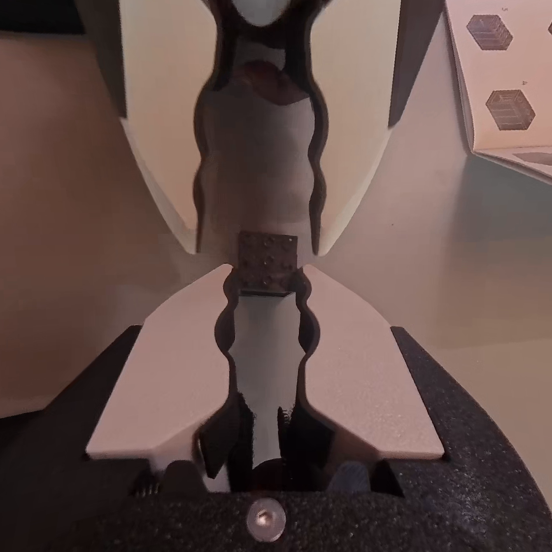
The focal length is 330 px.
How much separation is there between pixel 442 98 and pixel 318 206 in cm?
13.2

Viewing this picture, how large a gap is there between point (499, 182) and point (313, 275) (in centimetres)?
14.7

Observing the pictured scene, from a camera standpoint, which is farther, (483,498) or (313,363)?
(313,363)

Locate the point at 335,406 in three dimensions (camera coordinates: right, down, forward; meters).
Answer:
(0.013, 0.028, 0.071)

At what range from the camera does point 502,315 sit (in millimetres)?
182

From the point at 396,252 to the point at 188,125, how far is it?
4.82 inches

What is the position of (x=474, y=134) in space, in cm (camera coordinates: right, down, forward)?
(11.2, -8.0, 19.2)

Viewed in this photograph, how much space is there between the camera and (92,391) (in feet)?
0.239

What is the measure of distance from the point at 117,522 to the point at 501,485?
0.210ft

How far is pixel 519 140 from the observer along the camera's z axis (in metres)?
0.196

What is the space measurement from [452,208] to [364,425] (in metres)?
0.160

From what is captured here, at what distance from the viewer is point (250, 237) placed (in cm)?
13.8

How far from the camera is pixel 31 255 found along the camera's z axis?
0.156 meters

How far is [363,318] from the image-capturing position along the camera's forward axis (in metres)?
0.099

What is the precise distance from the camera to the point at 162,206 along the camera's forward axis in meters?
0.127

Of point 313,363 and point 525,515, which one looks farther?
point 313,363

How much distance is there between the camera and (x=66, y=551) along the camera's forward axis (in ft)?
0.145

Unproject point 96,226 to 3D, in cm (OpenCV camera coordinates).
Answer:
(-8.8, -2.4, 16.2)

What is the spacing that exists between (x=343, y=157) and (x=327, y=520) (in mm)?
106

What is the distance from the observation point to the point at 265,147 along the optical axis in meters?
0.180
